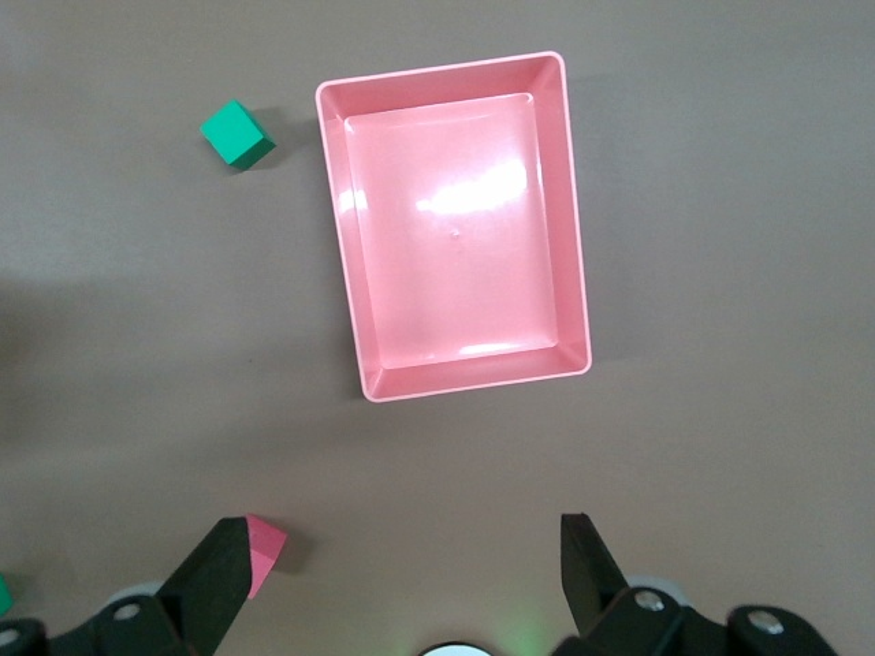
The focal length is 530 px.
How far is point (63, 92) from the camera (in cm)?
58.7
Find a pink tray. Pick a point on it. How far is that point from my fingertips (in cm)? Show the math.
Where the fingertips would meet: at (405, 522), depth ≈ 16.4 cm
Pink tray: at (574, 274), depth ≈ 55.4 cm
Forward = object depth − fingertip depth = 55.4 − 16.4 = 39.0 cm
Right of the fingertips ≈ 15.1 cm
Down from the fingertips ≈ -11.9 cm
Distance = √(forward² + right² + down²) = √(39.0² + 15.1² + (-11.9)²) = 43.5 cm
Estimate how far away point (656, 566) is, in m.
0.699
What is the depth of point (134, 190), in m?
0.606
